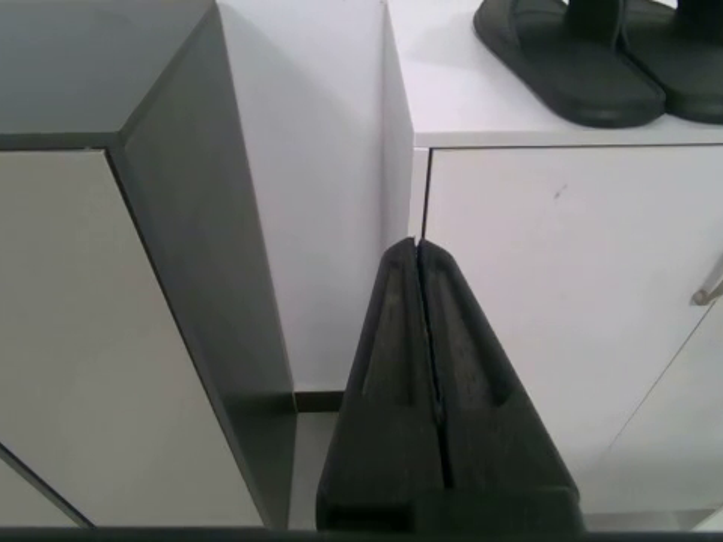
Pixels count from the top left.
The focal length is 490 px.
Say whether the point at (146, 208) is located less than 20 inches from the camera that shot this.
yes

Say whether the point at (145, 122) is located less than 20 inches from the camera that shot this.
yes

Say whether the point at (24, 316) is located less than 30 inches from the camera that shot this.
yes

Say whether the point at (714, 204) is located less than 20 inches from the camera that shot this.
yes

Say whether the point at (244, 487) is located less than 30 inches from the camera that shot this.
yes

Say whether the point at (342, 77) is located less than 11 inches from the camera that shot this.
no

